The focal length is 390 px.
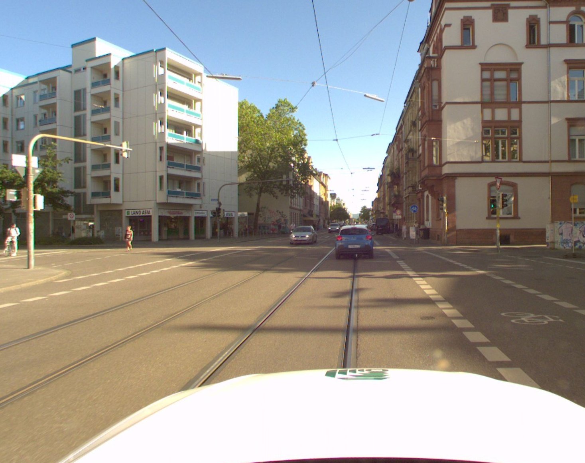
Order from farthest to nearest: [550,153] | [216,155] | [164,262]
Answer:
1. [216,155]
2. [550,153]
3. [164,262]

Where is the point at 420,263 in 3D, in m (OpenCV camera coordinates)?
(4.78, 1.18, 13.79)

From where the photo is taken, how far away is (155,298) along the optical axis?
888 cm

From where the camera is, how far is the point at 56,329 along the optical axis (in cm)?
646

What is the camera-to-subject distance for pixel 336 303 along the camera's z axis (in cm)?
748

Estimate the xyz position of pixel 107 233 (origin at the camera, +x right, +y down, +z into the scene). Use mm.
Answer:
(-18658, 165, 43677)

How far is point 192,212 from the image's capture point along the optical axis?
143 feet

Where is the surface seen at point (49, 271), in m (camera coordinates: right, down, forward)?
(-8.89, 1.44, 16.14)

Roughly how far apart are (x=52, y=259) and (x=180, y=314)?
18033mm

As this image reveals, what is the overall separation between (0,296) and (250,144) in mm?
44035

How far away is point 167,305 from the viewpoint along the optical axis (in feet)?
26.3

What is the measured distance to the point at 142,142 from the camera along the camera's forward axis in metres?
40.2

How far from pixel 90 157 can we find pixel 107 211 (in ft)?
18.5

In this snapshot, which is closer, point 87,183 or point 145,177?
point 145,177

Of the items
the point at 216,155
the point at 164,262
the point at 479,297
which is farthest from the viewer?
the point at 216,155

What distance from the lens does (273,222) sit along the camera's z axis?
210 feet

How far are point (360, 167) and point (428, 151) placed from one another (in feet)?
81.7

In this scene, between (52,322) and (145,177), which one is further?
(145,177)

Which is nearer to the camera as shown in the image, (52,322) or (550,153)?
(52,322)

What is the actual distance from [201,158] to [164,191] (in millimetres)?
5954

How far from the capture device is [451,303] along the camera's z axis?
683cm

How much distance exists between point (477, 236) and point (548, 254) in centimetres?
696

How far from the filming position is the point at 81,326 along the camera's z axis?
6.56 metres
